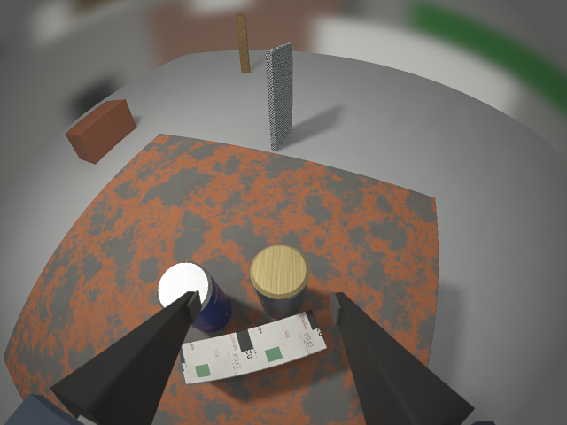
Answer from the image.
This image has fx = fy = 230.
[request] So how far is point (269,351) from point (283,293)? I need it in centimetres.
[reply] 7.3
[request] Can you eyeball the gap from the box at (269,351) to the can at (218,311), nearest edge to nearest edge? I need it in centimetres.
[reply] 2.3
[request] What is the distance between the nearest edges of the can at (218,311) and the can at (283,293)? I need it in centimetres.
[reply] 4.7
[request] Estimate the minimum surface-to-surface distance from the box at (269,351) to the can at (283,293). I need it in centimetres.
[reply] 1.2
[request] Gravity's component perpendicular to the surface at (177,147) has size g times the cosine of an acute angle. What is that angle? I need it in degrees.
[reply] 0
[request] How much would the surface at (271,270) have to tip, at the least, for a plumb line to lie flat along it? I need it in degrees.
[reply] 90
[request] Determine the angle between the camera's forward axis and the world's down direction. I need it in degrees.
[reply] 38
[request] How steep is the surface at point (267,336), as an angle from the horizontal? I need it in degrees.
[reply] 0
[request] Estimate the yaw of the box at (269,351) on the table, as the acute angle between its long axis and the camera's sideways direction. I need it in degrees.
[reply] 18
